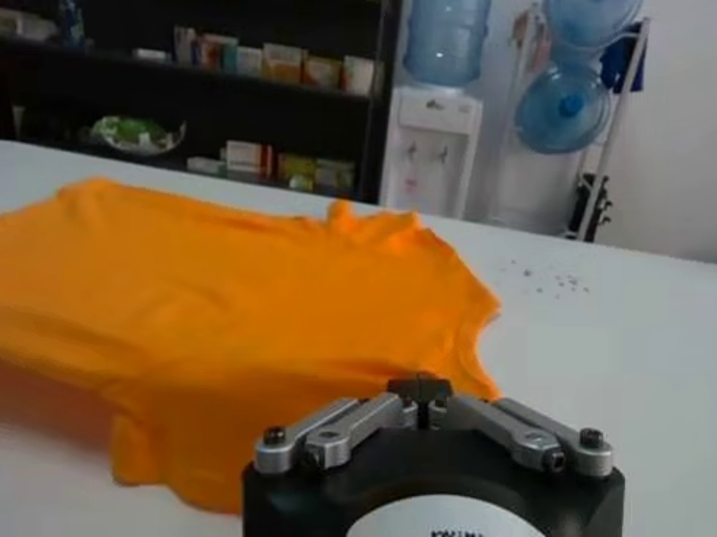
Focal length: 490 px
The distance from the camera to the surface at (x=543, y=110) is 145 cm.
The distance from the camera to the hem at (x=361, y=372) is 36 cm.
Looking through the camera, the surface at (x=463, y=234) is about 67 cm away.
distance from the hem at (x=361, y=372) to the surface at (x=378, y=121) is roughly 165 cm
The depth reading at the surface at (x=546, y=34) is 143 cm.
